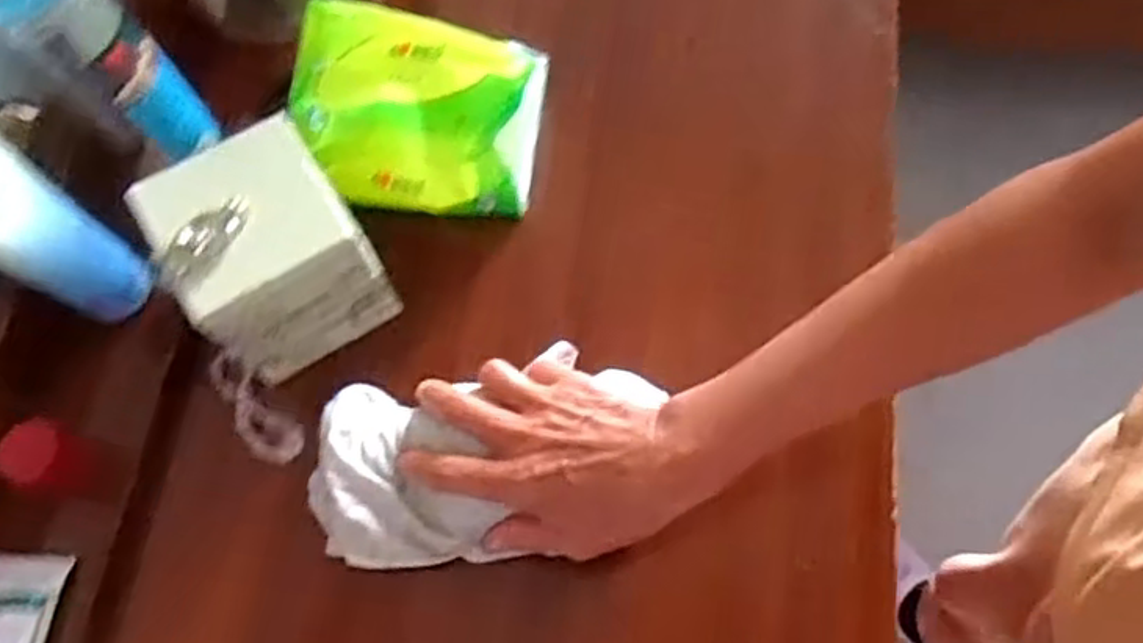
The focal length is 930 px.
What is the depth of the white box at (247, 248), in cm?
49.2
